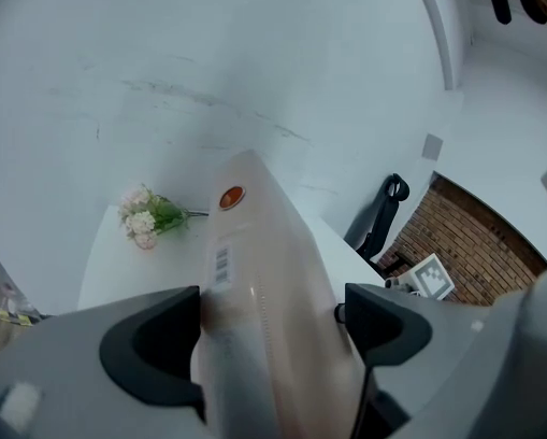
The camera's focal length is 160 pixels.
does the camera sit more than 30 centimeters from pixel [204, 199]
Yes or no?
yes
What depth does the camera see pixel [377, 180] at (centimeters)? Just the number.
88.2
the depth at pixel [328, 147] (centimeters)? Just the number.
53.9
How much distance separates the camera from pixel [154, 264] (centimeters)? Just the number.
27.0
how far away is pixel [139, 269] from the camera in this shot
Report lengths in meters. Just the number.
0.248
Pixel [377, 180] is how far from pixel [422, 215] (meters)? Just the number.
0.907
